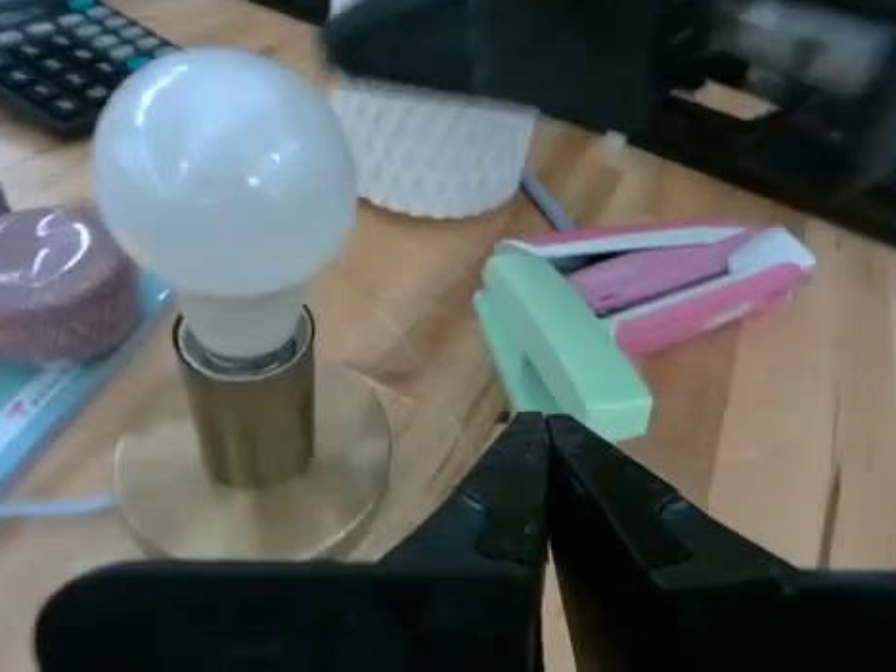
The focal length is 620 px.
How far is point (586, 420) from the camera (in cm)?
21.7
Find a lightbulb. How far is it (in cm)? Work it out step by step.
Location: (223, 156)
Edge pixels: (139, 265), (331, 109)
Apparent size = √((331 - 139)² + (265 - 109)²) = 247 px
True size ≈ 5.7 cm
Depth = focal length · true size / apparent size = 620 · 5.7 / 247 = 14.3 cm
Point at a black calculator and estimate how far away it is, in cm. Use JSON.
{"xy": [27, 43], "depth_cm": 37.3}
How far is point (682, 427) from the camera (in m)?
0.286
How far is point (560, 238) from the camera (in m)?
0.322
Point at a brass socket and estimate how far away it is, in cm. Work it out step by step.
Location: (247, 395)
Edge pixels: (190, 404), (312, 396)
Apparent size = √((312 - 190)² + (404 - 396)²) = 122 px
True size ≈ 3.7 cm
Depth = focal length · true size / apparent size = 620 · 3.7 / 122 = 18.8 cm
